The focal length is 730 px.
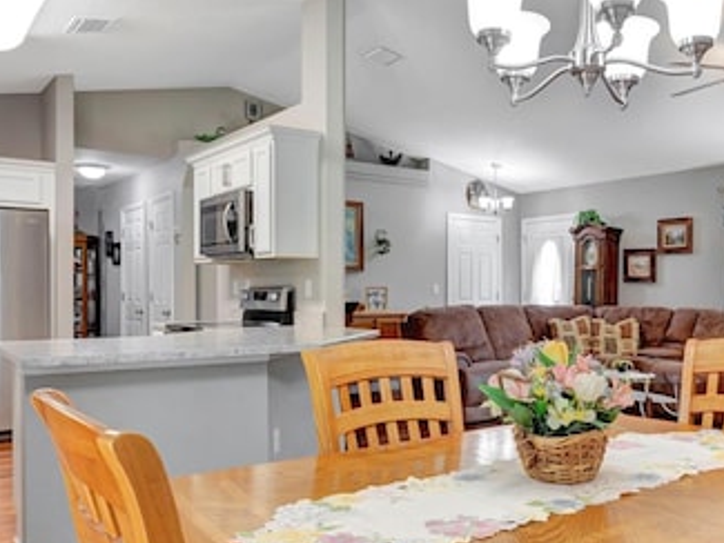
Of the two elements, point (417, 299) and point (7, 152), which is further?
point (417, 299)

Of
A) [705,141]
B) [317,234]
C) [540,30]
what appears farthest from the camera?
[705,141]

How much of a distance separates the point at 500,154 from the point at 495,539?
699 centimetres

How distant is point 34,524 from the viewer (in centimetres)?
299

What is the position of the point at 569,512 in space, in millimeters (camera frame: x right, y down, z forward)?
(368, 430, 1235)

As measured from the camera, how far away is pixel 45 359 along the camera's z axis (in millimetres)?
2744

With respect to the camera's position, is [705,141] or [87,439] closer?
[87,439]

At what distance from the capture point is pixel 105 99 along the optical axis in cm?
689

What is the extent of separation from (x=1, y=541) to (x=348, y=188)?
5331mm

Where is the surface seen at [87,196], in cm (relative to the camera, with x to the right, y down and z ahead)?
(-353, -97, 1034)

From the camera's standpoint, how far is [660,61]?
479 cm

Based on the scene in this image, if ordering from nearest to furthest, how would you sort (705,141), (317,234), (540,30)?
(540,30) → (317,234) → (705,141)

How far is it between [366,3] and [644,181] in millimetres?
4014

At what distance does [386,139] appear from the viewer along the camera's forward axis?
8.22 meters

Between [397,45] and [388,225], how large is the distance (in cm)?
304

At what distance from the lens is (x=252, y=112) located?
7493 millimetres

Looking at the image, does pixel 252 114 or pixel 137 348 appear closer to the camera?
pixel 137 348

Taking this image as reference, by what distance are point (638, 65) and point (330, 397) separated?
165 centimetres

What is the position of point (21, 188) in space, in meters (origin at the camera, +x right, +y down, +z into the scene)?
(-2.51, -0.62, 5.98)

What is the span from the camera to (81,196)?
409 inches

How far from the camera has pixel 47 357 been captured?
2.78 metres

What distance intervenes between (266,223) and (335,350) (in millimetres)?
2831

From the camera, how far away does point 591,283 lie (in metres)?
7.66
